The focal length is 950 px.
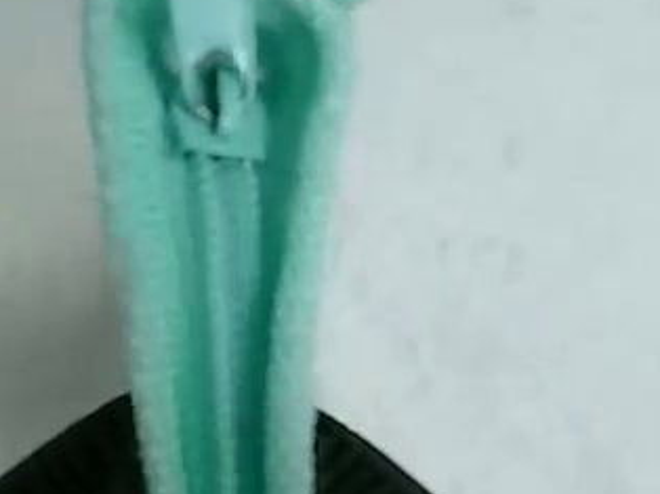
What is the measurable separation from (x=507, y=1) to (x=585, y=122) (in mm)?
48

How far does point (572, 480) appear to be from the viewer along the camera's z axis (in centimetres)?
29.8

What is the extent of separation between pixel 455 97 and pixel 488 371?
89 mm

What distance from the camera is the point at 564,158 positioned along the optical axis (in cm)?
31.1

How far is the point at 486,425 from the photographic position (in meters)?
0.299

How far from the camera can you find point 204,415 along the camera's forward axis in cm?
11.3

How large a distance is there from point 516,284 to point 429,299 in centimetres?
2.7

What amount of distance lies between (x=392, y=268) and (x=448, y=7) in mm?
89

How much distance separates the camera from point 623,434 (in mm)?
299

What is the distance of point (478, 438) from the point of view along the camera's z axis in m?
0.299

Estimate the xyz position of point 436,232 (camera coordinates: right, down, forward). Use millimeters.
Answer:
(34, -5, 308)

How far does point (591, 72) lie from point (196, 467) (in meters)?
0.241

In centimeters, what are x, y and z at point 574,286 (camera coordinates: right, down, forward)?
(7.7, 1.3, 30.5)

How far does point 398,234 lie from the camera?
0.308 metres

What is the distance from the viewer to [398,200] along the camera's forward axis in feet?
1.014

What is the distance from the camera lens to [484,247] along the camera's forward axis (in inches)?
12.09

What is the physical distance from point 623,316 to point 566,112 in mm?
67

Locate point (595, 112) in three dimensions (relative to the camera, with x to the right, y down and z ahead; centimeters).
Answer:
(8.5, -4.3, 31.4)
